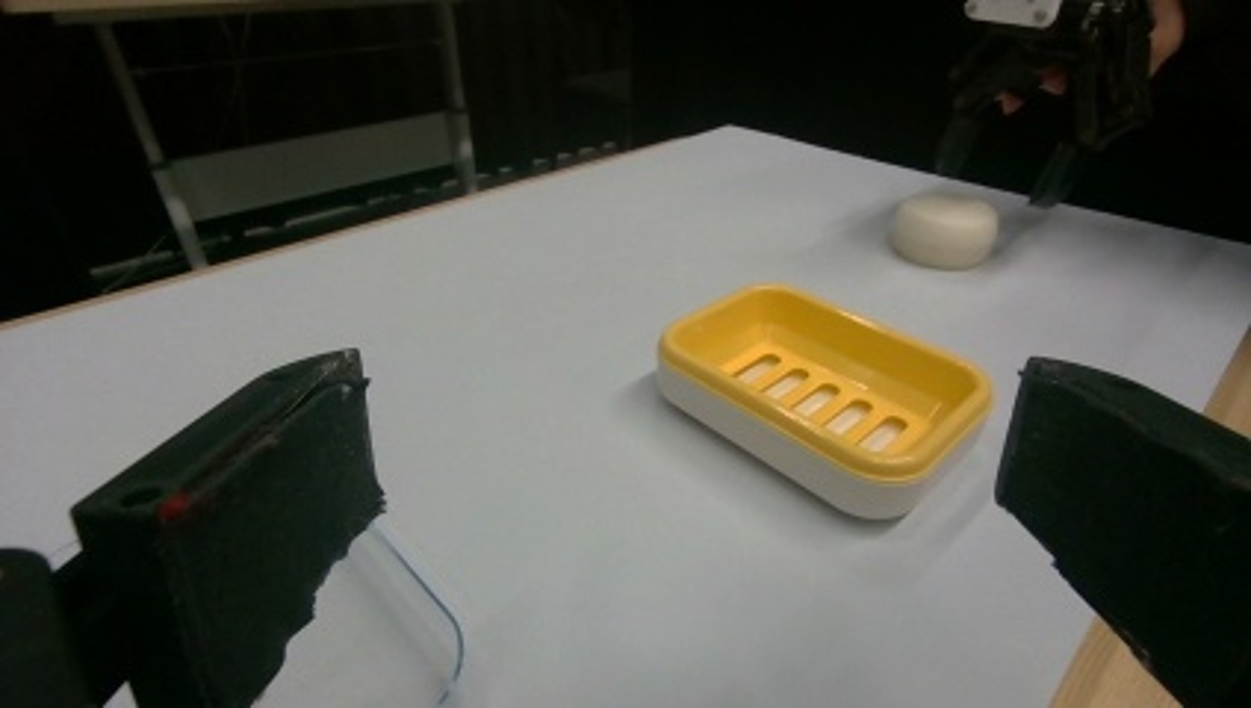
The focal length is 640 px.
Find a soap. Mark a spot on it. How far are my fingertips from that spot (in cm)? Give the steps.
Where the fingertips would meet: pixel (680, 397), depth ≈ 11.4 cm
Soap: pixel (945, 234), depth ≈ 42.7 cm
Forward = object depth - fingertip depth = 42.7 - 11.4 = 31.3 cm
Right of the fingertips ≈ 20.5 cm
Down from the fingertips ≈ -8.8 cm
Straight-line distance = sqrt(forward^2 + right^2 + down^2) = sqrt(31.3^2 + 20.5^2 + (-8.8)^2) = 38.4 cm
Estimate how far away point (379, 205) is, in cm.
221.3
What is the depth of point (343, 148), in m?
1.701
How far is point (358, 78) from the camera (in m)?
2.022
